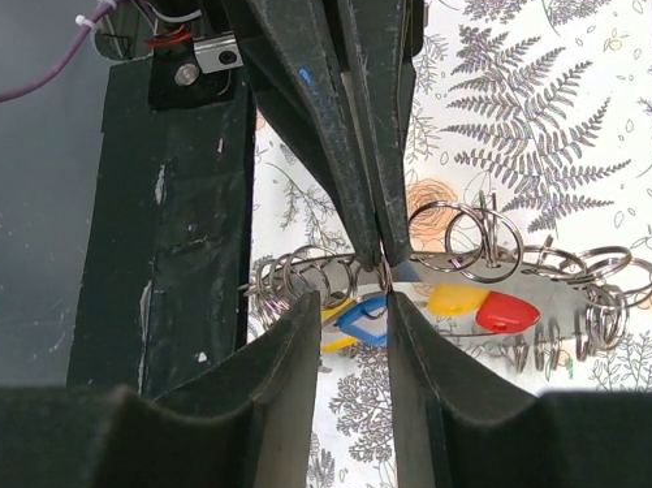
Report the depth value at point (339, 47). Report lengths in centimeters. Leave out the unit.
12.3

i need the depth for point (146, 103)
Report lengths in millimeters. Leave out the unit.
405

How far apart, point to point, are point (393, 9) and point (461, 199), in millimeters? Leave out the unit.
198

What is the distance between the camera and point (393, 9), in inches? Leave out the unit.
4.6

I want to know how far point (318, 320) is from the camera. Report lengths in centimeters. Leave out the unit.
14.1

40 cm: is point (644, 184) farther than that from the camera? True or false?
false

